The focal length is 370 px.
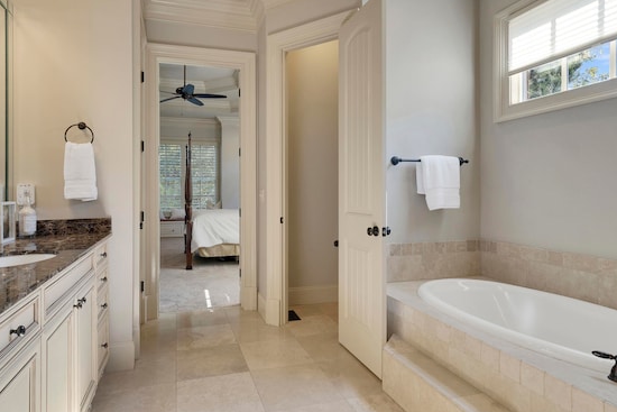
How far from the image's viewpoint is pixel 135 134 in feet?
8.06

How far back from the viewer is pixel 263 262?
344 cm

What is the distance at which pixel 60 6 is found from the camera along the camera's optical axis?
2.27m

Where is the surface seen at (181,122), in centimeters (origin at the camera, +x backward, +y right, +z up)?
(-855, -299, 195)

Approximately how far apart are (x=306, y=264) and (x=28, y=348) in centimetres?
283

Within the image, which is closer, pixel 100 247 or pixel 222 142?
pixel 100 247

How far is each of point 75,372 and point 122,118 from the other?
1.52 meters

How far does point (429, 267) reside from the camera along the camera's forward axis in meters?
2.85

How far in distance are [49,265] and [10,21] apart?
1.73 metres

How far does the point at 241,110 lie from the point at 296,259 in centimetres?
159

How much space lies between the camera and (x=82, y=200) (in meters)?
2.32

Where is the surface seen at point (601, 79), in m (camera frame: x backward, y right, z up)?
(-2.10, 1.67, 0.72)

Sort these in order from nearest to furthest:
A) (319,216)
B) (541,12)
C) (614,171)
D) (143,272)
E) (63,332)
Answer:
1. (63,332)
2. (614,171)
3. (541,12)
4. (143,272)
5. (319,216)

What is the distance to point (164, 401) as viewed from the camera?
2083 millimetres

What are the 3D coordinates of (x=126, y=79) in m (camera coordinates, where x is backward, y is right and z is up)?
(-2.36, -1.19, 0.83)

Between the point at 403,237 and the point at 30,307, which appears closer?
the point at 30,307

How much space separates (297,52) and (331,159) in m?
1.14

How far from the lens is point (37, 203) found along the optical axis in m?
2.29

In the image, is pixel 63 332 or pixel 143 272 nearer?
pixel 63 332

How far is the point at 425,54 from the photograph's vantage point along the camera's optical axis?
280 centimetres

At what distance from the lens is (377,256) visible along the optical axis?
7.43 feet

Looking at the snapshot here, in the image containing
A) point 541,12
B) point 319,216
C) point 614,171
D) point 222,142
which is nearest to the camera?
point 614,171

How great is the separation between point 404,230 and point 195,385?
1.77 meters
